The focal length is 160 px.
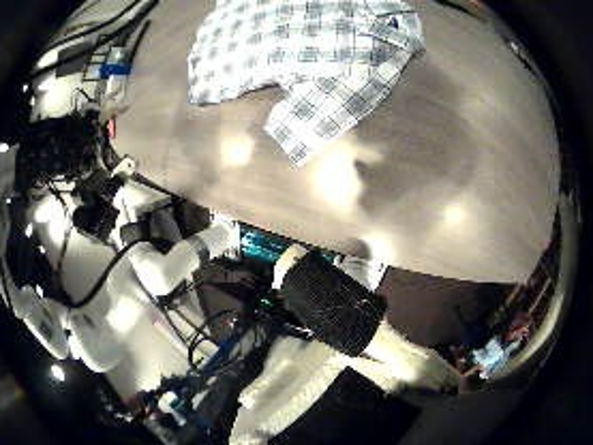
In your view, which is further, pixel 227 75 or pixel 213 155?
pixel 213 155

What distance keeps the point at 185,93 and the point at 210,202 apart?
1.124ft

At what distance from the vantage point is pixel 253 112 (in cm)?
28.8

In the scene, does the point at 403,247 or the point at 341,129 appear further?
the point at 403,247

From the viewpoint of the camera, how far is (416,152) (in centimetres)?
22.1

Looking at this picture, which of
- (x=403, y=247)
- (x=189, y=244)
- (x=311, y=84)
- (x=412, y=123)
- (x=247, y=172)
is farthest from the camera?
(x=189, y=244)

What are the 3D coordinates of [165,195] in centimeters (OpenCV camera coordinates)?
(-146.8, -29.8, 147.0)

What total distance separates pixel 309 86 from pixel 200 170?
0.35m

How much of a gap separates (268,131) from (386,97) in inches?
8.87

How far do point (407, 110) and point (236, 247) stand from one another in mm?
603

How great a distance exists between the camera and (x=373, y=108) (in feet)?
0.72

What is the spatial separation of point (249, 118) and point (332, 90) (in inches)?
7.03

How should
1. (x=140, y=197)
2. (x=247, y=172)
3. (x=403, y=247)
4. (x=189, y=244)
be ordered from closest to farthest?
(x=403, y=247) < (x=247, y=172) < (x=189, y=244) < (x=140, y=197)

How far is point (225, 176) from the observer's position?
0.37 metres

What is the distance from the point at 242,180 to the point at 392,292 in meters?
1.40

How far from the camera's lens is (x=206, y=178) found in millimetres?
394

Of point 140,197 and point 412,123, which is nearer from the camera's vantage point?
point 412,123

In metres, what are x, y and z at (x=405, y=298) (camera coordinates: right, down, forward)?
(0.923, 0.635, 1.138)

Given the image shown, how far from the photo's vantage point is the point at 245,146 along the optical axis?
0.32 metres

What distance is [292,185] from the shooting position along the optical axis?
0.32 metres

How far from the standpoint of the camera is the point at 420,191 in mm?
241

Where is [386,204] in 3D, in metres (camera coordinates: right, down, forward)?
(0.162, -0.032, 0.270)

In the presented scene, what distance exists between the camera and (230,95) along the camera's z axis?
10.70 inches
